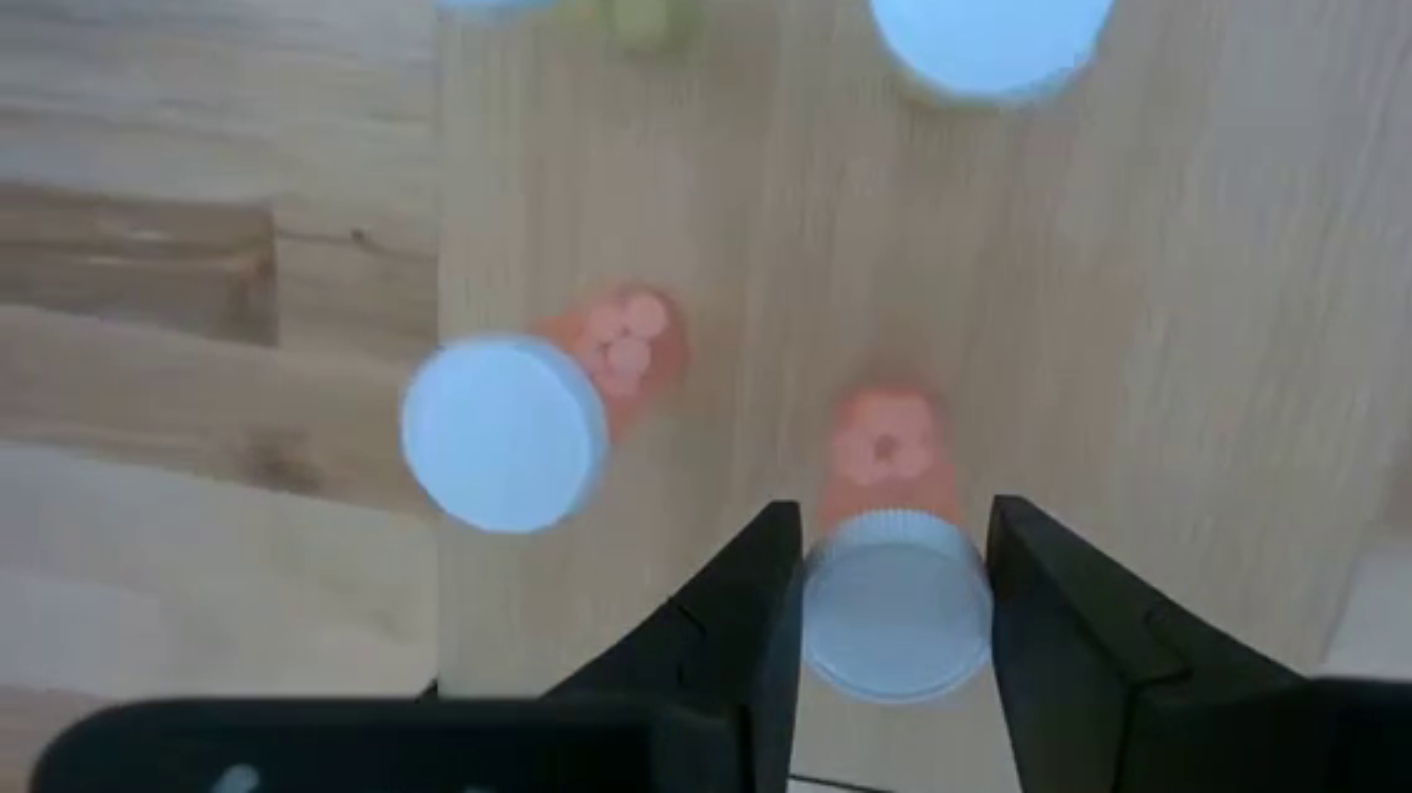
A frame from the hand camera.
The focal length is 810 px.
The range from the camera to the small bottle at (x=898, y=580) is 94 millimeters.
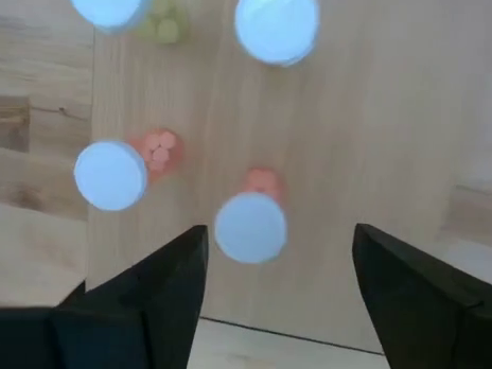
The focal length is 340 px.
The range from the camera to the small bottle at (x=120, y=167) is 126 millimeters.
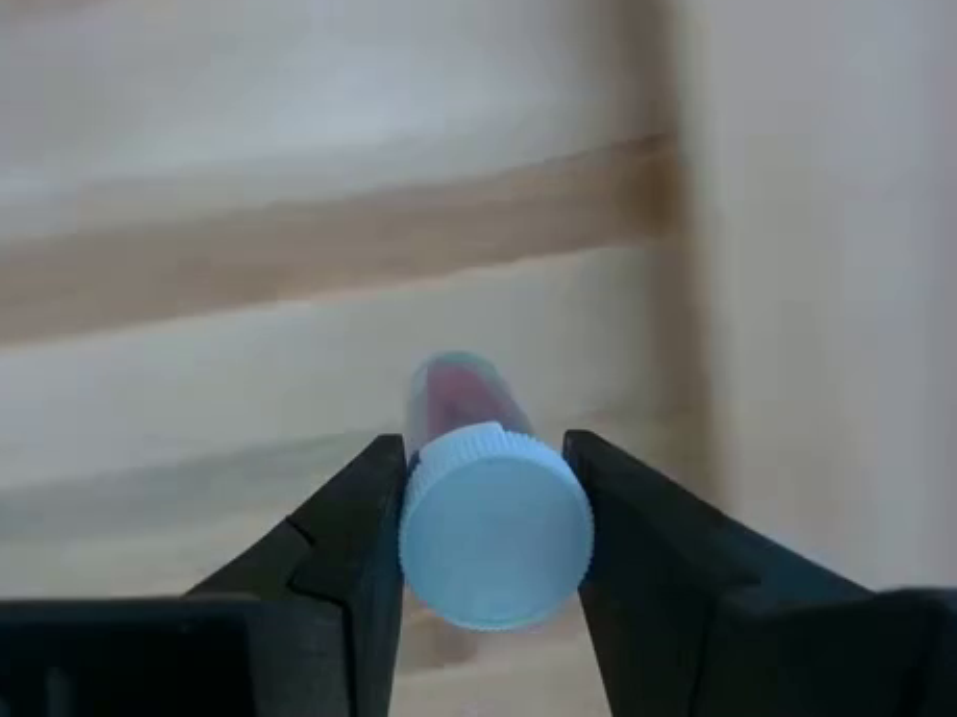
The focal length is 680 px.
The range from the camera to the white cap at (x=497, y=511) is 86 millimeters.
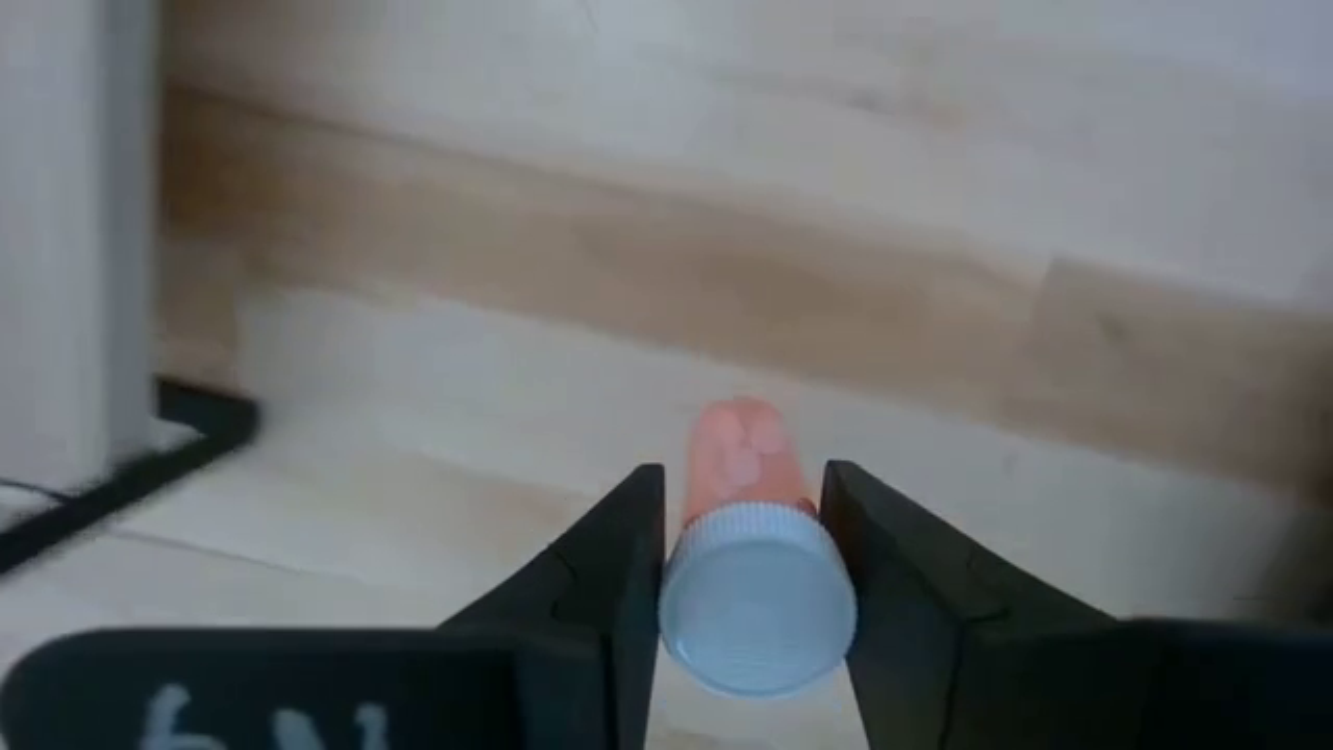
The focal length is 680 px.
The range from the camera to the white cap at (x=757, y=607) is 86 millimeters.
